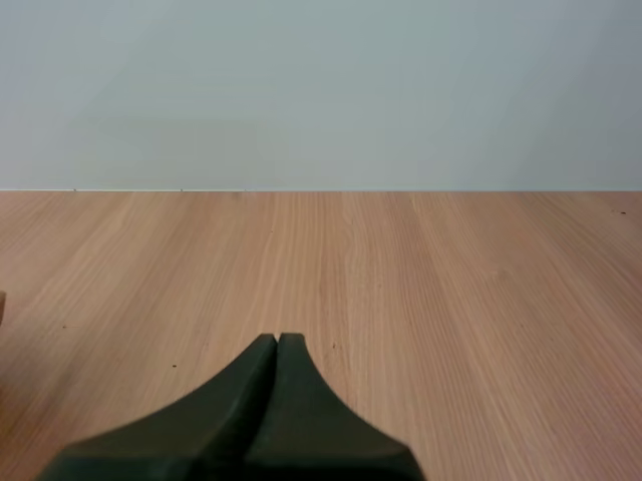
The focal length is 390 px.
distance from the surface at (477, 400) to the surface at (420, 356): 4.6cm.
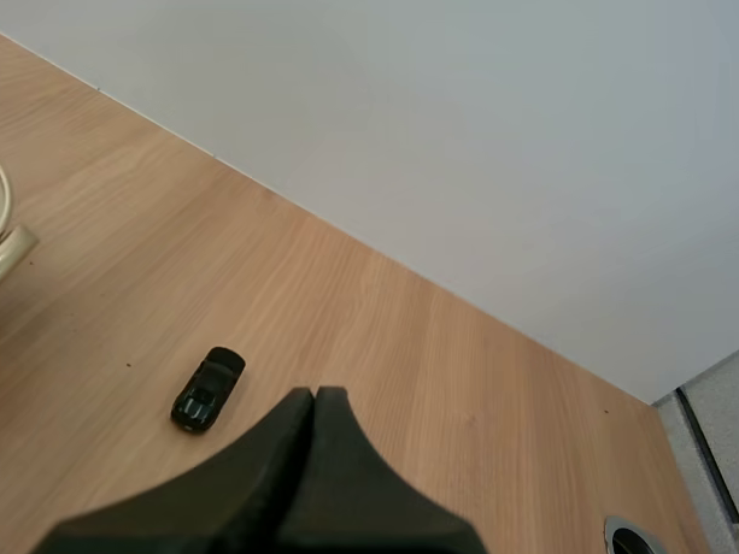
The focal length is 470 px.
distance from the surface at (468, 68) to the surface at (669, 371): 42.4cm.
